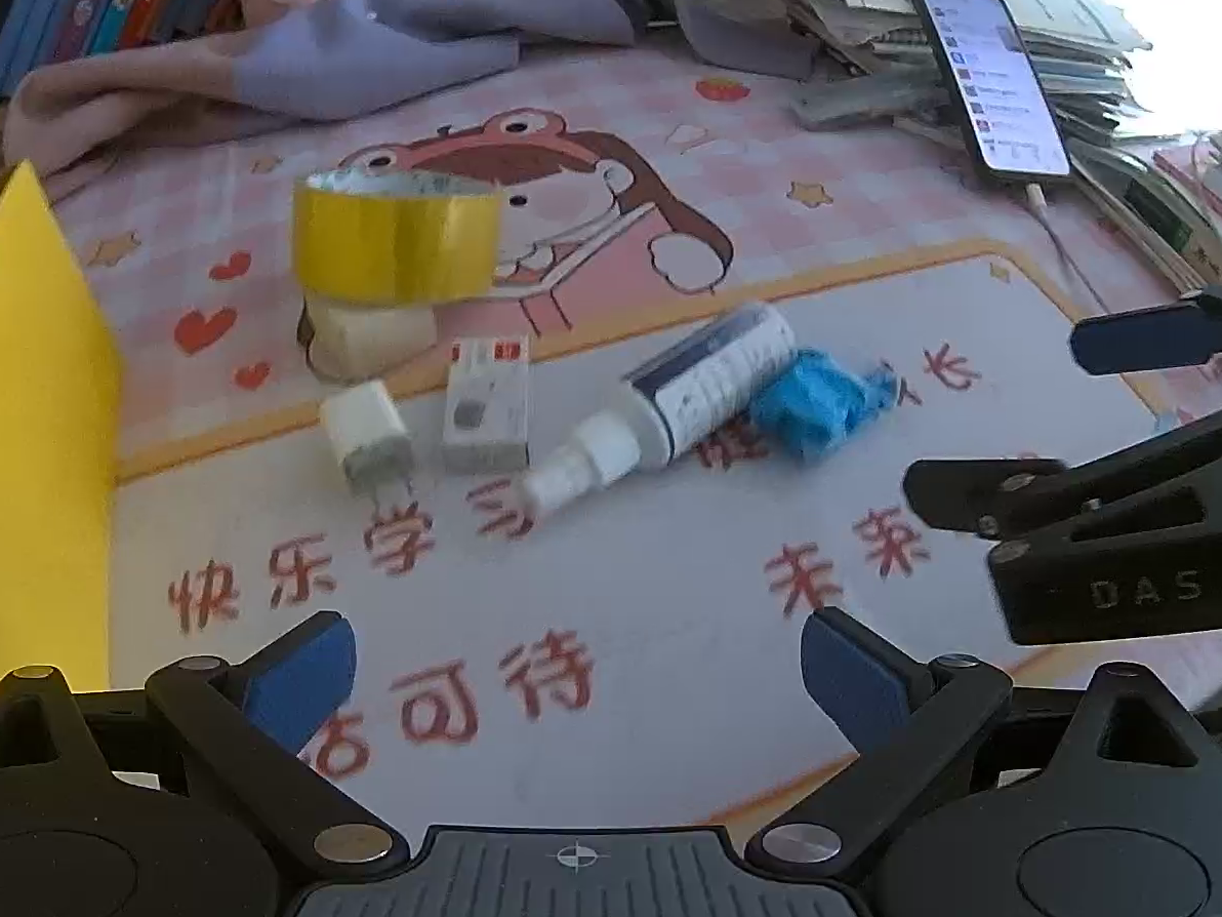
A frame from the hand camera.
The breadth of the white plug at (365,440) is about twenty-seven millimetres.
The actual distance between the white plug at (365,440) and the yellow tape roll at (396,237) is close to eighty-one millimetres.
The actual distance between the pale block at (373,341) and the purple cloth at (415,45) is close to two hundred seventy-five millimetres.
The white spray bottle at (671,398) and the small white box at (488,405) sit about sixty-seven millimetres from each other.
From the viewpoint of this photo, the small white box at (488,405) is two hundred seventy-five millimetres away.
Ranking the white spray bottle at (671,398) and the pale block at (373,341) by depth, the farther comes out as the pale block.
